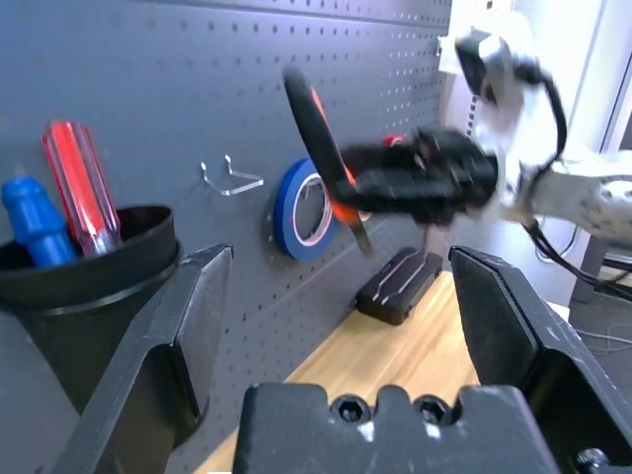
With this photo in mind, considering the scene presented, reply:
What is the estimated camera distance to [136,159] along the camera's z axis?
0.26 meters

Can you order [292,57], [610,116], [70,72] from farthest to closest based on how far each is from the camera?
1. [610,116]
2. [292,57]
3. [70,72]

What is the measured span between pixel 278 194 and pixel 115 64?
18.9cm

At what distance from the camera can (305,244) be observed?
1.428ft

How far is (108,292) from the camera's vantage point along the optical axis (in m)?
0.16

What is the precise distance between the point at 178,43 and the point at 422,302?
53.1 centimetres

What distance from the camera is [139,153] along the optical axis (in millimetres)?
265

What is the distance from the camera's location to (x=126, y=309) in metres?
0.17

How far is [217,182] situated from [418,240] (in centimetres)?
56.9

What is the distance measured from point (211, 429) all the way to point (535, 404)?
15.19 inches

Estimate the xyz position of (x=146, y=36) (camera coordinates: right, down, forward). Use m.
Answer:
(-0.109, -0.131, 0.250)

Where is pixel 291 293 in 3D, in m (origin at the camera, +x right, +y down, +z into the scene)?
(-0.027, 0.066, 0.462)

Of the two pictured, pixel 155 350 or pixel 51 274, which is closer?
pixel 155 350

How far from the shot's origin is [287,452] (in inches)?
2.04

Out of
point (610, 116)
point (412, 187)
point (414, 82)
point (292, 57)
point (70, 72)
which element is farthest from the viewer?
point (610, 116)

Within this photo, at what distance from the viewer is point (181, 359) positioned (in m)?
0.08

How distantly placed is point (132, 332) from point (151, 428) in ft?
0.06

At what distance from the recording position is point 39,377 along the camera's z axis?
0.804 ft

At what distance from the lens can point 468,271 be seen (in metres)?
0.11

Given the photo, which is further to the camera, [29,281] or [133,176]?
[133,176]

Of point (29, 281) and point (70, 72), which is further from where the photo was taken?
point (70, 72)

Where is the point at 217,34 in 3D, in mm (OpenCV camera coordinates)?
(-73, -155, 294)

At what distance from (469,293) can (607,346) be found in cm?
175.4
